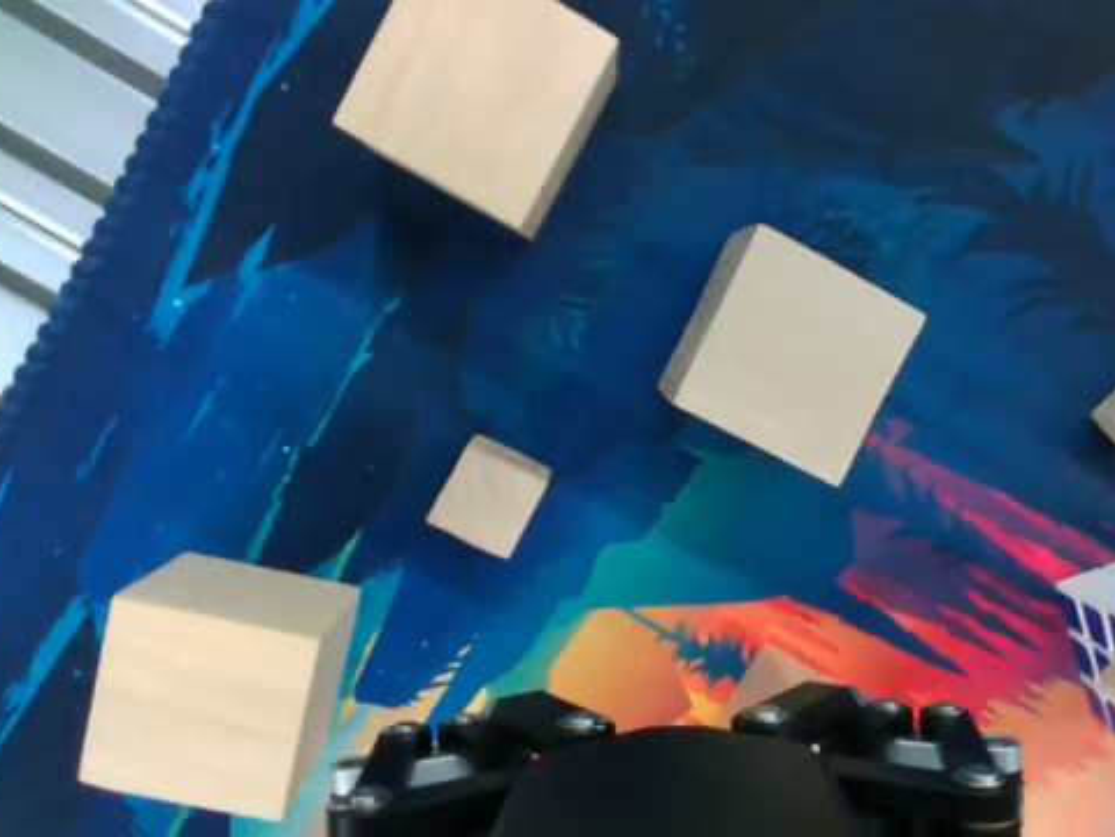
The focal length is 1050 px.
Measuring each object's horizontal distance from the right edge of the image, which is farther, the block at pixel (797, 338) or the tiny cube at pixel (493, 491)? The tiny cube.
If a pointer landed on the block at pixel (797, 338) when it was meant for the tiny cube at pixel (493, 491), which direction would correct it, left or right? Left.
